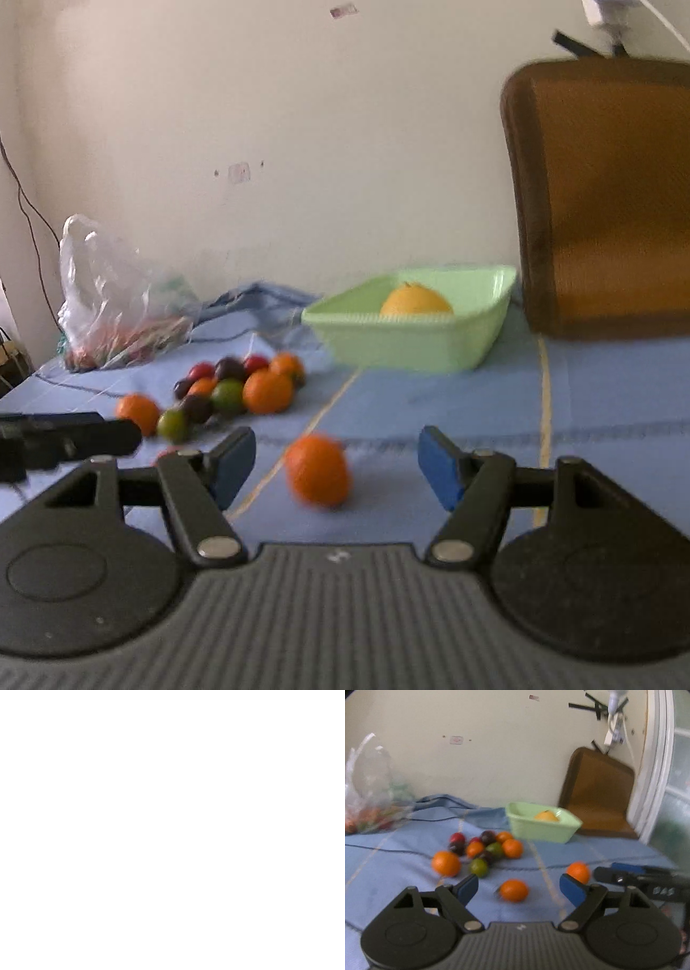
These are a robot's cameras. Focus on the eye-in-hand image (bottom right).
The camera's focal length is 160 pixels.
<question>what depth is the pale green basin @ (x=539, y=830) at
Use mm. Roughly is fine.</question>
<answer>Approx. 342 mm.</answer>
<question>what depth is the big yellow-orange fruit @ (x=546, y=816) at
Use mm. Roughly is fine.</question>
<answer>Approx. 356 mm.</answer>
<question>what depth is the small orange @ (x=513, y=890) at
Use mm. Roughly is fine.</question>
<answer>Approx. 183 mm.</answer>
